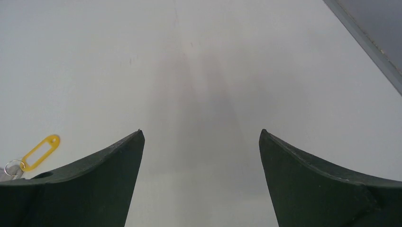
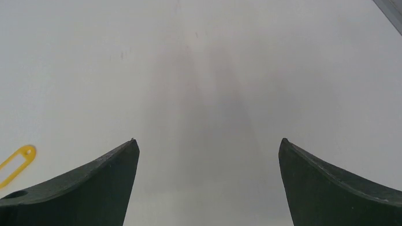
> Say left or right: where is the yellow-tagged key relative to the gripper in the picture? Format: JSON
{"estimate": "left"}
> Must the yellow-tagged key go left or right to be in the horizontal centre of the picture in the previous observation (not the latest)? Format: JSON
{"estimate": "right"}
